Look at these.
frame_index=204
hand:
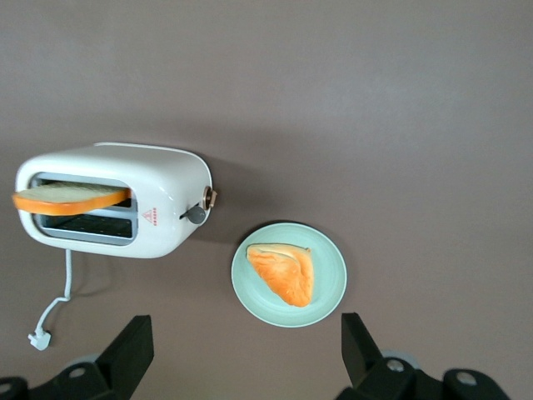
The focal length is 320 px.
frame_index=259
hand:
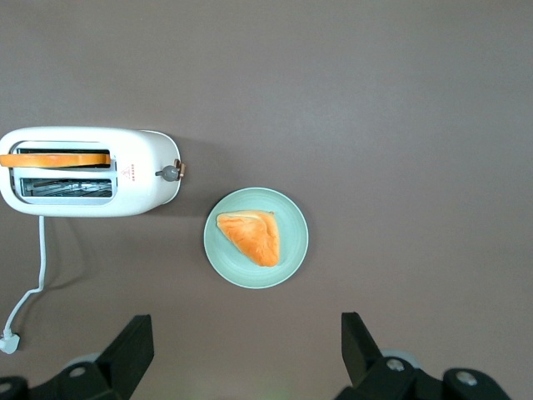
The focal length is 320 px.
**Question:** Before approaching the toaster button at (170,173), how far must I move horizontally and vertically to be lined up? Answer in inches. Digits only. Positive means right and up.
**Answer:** (-6, 2)

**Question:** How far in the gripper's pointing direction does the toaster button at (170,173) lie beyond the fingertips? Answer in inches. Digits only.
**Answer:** 13

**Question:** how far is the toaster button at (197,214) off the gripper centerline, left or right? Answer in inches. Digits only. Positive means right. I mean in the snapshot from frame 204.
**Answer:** -3

